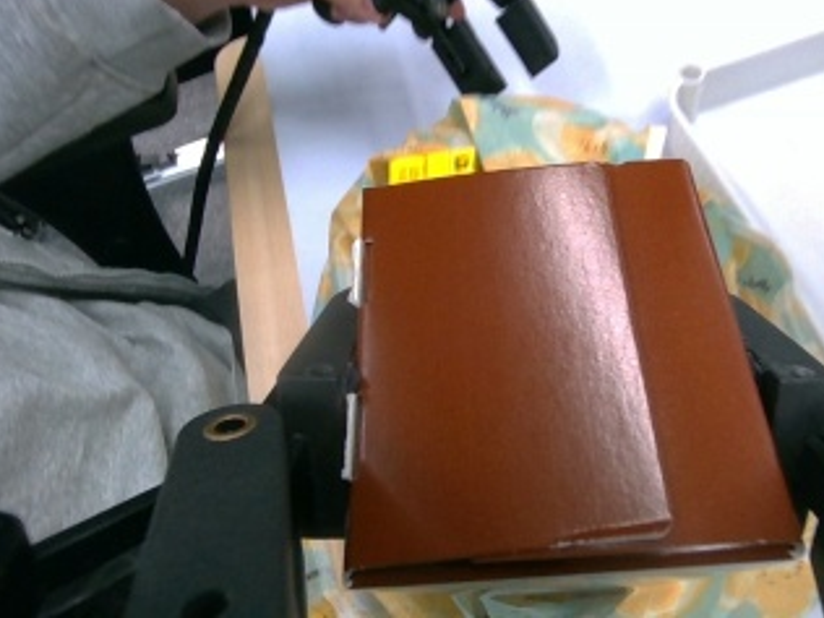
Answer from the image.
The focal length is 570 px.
Find a carton. Give the pixel, then the depth in cm.
(535,371), 8 cm
